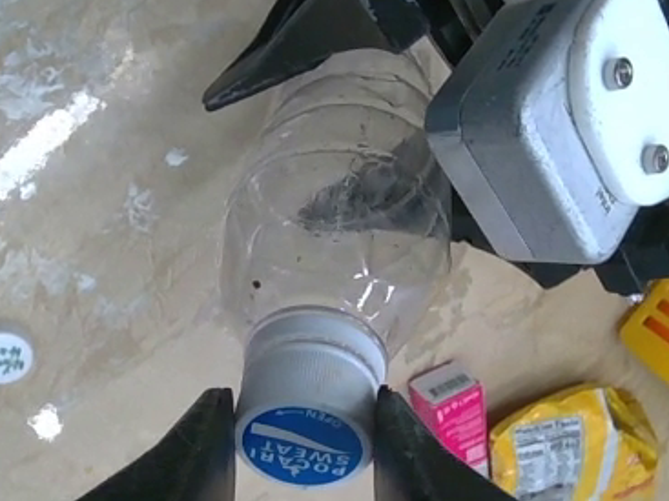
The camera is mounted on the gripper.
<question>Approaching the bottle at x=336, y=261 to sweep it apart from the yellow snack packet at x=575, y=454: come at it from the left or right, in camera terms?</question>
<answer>right</answer>
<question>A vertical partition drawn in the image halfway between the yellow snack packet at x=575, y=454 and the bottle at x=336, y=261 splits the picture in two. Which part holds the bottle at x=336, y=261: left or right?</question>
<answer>left</answer>
